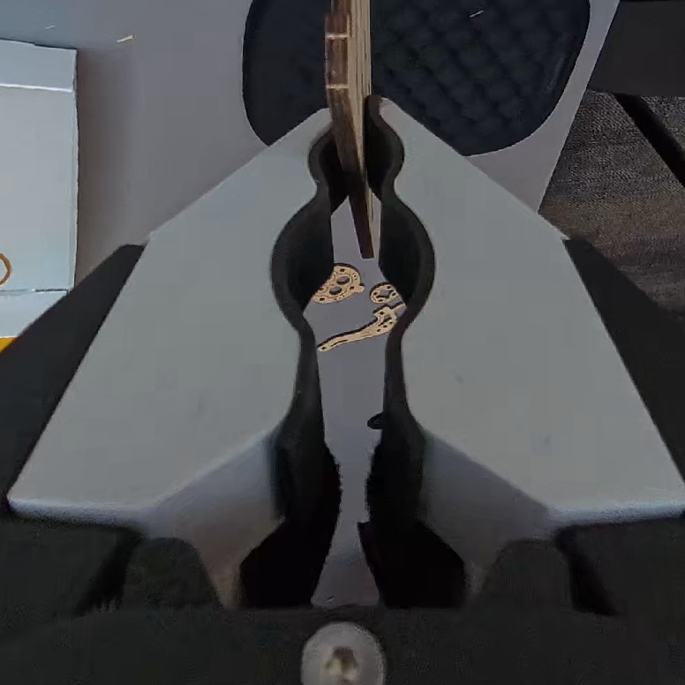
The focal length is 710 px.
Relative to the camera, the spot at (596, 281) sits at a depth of 89 millimetres.
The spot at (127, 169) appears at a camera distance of 388 millimetres.
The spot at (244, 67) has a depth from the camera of 341 millimetres.
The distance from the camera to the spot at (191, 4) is 310 millimetres.
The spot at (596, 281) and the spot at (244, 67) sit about 296 millimetres from each other.
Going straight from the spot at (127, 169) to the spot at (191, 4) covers 110 millimetres.
